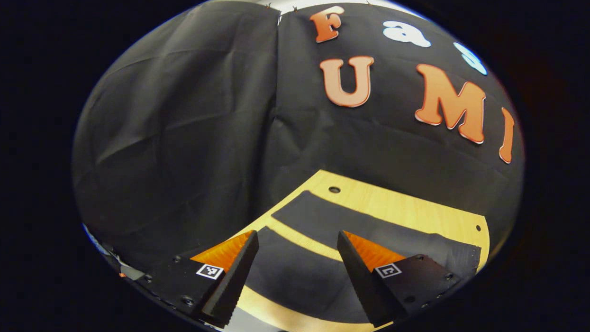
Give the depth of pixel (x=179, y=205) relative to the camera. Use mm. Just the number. 592
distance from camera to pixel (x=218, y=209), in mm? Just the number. 783
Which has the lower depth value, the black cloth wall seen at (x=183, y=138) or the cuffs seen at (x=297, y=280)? cuffs
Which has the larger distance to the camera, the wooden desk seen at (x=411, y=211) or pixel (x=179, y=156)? pixel (x=179, y=156)
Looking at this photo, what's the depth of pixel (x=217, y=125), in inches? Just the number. 25.5
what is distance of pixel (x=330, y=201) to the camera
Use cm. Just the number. 55.3
